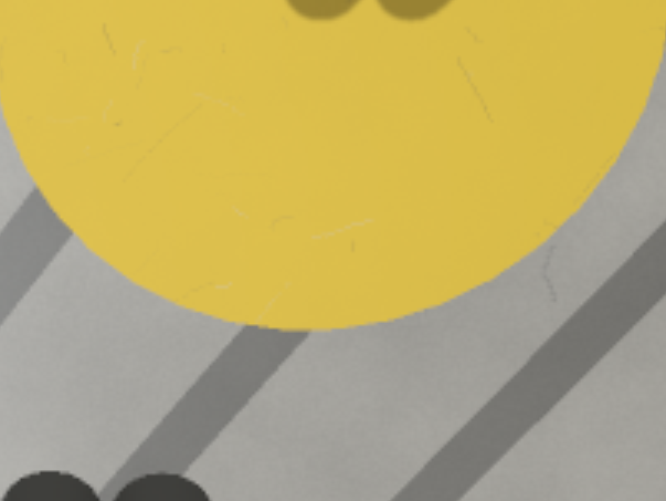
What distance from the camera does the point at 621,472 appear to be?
279mm

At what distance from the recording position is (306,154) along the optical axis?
0.795ft

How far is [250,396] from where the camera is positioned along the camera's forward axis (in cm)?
26.4

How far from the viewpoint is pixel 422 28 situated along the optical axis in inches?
9.31

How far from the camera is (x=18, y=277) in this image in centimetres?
24.9

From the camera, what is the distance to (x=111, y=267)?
25.0 centimetres

